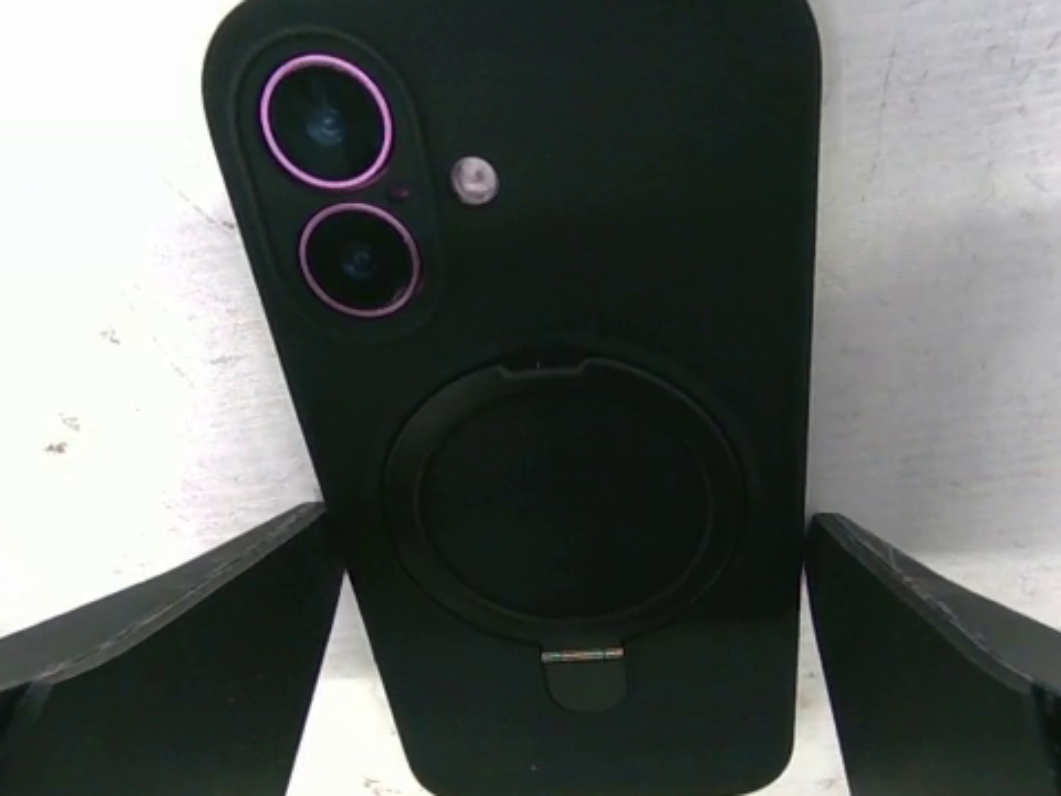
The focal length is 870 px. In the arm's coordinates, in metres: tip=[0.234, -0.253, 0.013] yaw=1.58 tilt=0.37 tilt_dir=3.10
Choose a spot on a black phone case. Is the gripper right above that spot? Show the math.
Black phone case: at (639, 175)
Going straight down, the gripper lands at: (571, 525)
Gap right in the image ~ 0.010 m
Gap up in the image ~ 0.062 m
Image right, in the arm's axes = (cos(yaw), sin(yaw)) = (cos(1.58), sin(1.58)) = (-0.009, 1.000)
Image up, in the arm's axes = (-sin(yaw), cos(yaw)) = (-1.000, -0.009)
Move = gap right * image right + gap up * image up = 0.010 * (-0.009, 1.000) + 0.062 * (-1.000, -0.009) = (-0.062, 0.009) m
New position = tip + move = (0.234, -0.253) + (-0.062, 0.009) = (0.172, -0.244) m
Distance to move = sqrt((-0.062)**2 + 0.009**2) = 0.063 m
Lined up (within 0.02 m)? 0.063 >= 0.02, so no
